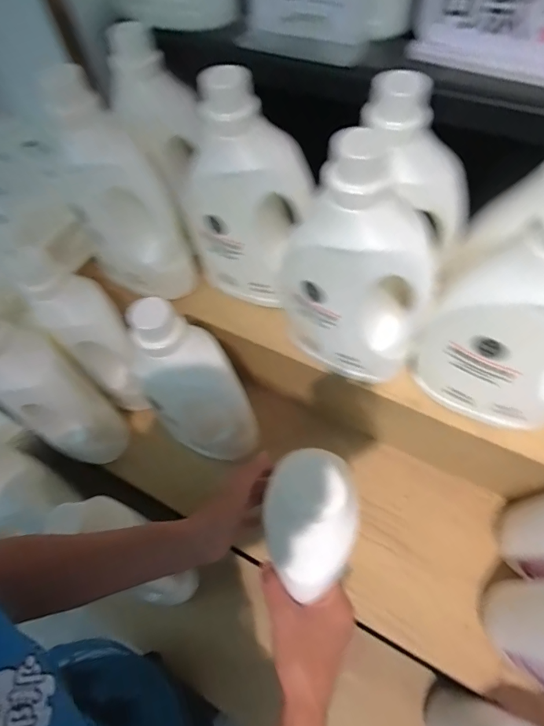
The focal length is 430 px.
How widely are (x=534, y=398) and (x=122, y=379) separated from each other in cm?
57.3

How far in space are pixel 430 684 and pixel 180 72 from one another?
92.6 centimetres

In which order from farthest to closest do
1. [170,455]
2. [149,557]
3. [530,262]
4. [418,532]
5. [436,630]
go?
[170,455] > [418,532] > [436,630] > [149,557] > [530,262]

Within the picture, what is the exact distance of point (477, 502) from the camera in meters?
0.647

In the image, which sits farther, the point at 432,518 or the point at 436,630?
the point at 432,518

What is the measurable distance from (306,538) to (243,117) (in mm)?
448

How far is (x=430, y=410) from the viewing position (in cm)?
58.9

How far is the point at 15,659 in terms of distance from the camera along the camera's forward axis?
27.6cm

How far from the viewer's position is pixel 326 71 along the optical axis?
48.0 centimetres

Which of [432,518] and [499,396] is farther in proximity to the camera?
[432,518]

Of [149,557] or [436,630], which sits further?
[436,630]

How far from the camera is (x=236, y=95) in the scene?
0.469 m

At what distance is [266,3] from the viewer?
49.3cm

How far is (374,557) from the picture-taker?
636 mm

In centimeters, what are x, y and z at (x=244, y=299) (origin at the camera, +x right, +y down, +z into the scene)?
(-4.4, -10.2, 68.5)

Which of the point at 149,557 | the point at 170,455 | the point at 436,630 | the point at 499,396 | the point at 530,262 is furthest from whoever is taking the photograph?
the point at 170,455

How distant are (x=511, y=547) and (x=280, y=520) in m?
0.404

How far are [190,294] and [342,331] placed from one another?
28.6 centimetres

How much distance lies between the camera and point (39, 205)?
0.573 meters

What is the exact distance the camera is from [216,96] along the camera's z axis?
1.497 feet

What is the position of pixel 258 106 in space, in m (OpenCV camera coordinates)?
(-0.015, -0.292, 0.489)

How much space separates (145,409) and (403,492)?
455 millimetres

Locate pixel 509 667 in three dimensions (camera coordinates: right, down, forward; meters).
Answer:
(0.300, 0.385, 0.544)
